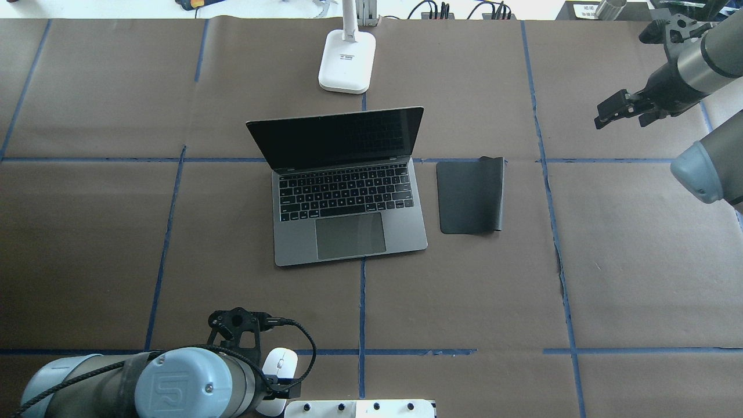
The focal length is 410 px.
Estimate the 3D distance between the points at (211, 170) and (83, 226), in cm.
27.4
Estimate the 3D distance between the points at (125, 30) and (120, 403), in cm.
98.3
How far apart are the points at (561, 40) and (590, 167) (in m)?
0.358
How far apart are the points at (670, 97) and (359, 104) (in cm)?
59.1
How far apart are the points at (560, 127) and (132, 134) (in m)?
0.976
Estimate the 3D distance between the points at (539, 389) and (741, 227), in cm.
56.7
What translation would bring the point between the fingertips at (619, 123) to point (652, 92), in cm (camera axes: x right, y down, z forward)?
-2.1, -2.3, -12.0
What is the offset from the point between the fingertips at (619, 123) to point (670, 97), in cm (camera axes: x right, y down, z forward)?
-0.9, -0.9, -14.2
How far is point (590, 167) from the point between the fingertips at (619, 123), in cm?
15.7
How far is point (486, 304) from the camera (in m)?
0.790
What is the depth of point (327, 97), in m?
0.956
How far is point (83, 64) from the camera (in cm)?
98.1
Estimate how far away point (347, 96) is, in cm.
95.3
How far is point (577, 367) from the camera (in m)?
0.753
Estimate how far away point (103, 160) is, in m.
0.892
